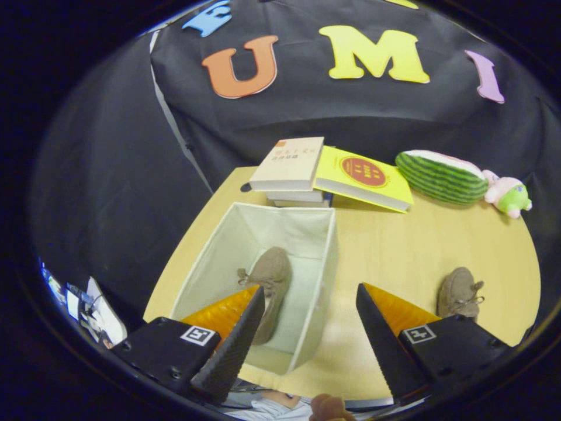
The distance from the camera to the table at x=397, y=245 is 37.0 centimetres.
Given pixel x=174, y=195 and pixel x=365, y=206, the farther one from the lens is pixel x=174, y=195.
The camera sees pixel x=170, y=237 at a depth of 86.8 centimetres.
Between the table at x=397, y=245 and pixel x=174, y=195, the distance is 96.2 centimetres.
Of pixel x=250, y=304 and pixel x=320, y=117, the one with the larger depth is pixel x=320, y=117.
